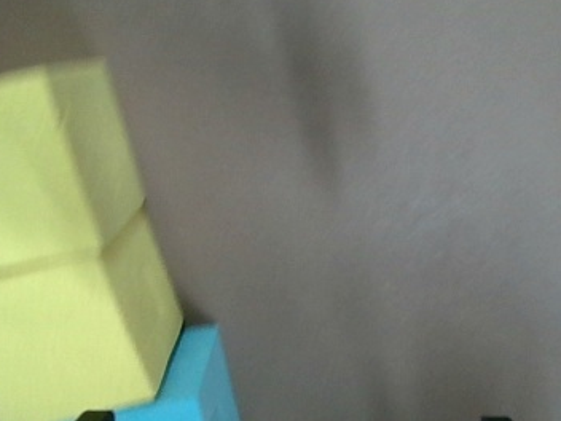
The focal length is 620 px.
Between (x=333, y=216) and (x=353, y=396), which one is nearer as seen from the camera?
(x=333, y=216)

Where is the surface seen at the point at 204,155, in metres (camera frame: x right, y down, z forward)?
(-0.031, -0.023, 0.263)

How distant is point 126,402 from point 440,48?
18.3cm

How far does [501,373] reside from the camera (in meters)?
0.288

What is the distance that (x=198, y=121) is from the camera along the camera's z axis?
0.259 m

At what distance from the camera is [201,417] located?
240 mm

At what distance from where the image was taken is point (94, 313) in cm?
22.1

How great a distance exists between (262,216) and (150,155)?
0.053 metres

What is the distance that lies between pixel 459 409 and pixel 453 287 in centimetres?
6.5

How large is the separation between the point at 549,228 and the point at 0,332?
22.4 cm

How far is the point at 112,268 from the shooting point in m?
0.223

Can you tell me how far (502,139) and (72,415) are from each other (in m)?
0.202

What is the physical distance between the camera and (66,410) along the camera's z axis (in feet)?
0.765

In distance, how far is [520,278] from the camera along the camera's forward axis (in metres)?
0.273

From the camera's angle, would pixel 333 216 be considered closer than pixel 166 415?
No

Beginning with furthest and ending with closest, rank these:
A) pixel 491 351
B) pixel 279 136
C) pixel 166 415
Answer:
pixel 491 351
pixel 279 136
pixel 166 415

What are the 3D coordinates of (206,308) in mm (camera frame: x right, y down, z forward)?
(-33, 44, 283)

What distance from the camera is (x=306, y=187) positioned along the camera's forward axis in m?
0.265

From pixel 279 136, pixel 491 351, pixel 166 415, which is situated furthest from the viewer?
pixel 491 351

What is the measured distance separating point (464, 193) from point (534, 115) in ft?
0.144

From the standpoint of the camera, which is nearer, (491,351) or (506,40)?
(506,40)

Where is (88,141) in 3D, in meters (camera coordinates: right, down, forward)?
(-0.066, -0.024, 0.220)

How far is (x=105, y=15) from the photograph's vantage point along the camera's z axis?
0.248m
